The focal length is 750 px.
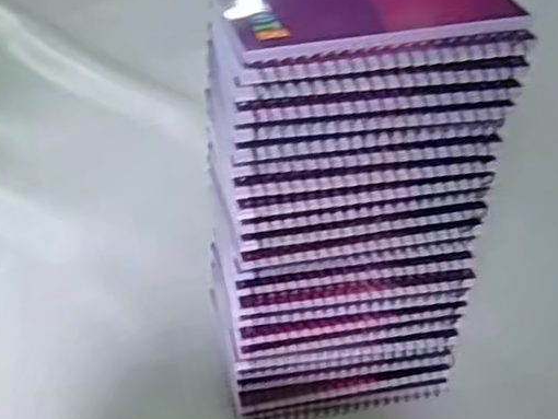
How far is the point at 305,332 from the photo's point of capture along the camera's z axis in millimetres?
432

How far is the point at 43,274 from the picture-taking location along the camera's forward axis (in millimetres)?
556

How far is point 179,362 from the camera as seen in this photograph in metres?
0.498

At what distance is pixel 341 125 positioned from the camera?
13.33 inches

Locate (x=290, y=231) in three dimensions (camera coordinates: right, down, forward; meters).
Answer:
(0.005, 0.010, 0.379)

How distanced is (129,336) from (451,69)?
29.6 cm

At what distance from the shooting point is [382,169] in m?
0.367

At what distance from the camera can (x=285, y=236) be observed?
38.1 cm

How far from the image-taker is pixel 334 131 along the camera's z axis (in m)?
0.339

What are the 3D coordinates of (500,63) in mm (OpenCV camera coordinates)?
(95, -64, 333)

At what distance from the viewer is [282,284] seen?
0.408 m

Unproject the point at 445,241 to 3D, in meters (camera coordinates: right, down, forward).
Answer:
(0.085, 0.015, 0.412)

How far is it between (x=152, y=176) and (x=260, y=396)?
0.711ft

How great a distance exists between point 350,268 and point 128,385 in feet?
0.579

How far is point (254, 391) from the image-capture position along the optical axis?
0.461 meters

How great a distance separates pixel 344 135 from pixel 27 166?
36.4cm

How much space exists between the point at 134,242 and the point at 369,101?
11.30 inches

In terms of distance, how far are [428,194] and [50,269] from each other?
30.4 centimetres
